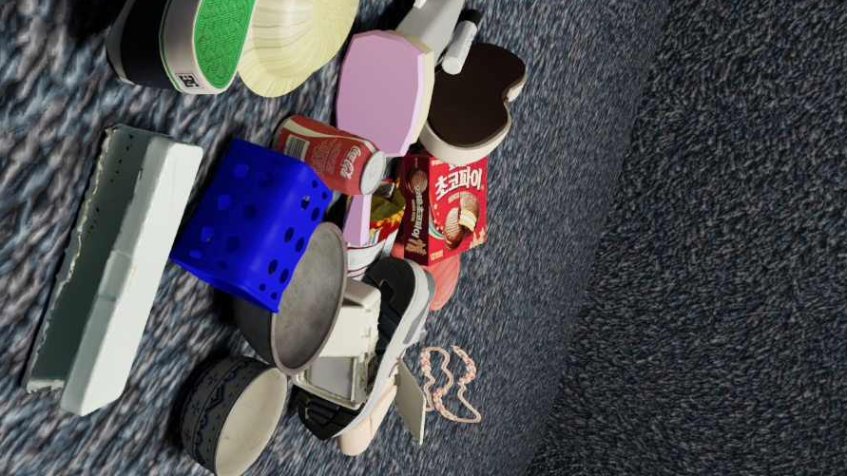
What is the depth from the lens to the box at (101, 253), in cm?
61.8
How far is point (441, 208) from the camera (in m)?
1.100
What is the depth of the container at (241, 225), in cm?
73.2
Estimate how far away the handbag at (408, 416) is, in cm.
112.0
